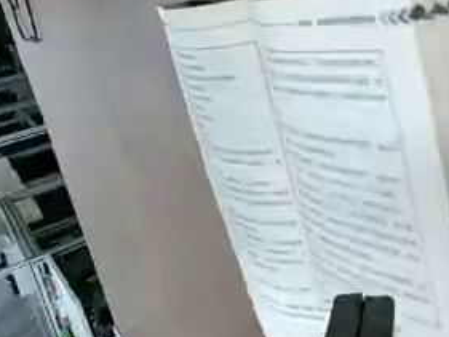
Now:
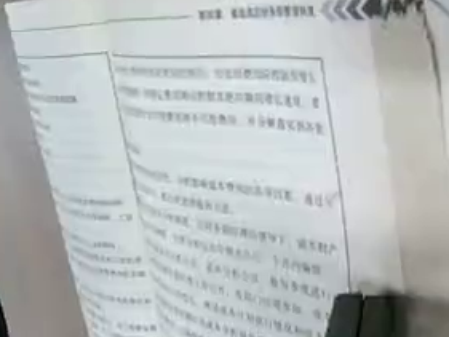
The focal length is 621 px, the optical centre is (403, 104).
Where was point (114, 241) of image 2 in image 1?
[267, 180]
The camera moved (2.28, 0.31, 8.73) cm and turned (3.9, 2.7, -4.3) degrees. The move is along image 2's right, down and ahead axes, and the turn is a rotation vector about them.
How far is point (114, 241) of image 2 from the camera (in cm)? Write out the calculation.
Match in image 1: (267, 180)
Lens distortion: small
Corrected for the turn = (267, 180) rotated by (-3.9, -2.7, 4.3) degrees = (227, 213)
Parallax in x = 227 - 114 = 113 px
Pixels from centre = 227 - 403 = -176 px
Depth = (focal length * move right - pixels from centre * move ahead) / parallax = (621 * 2.28 - (-176) * 8.73) / 113 = (1415.88 - (-1536.48)) / 113 = 2952.36 / 113 = 26.1 cm
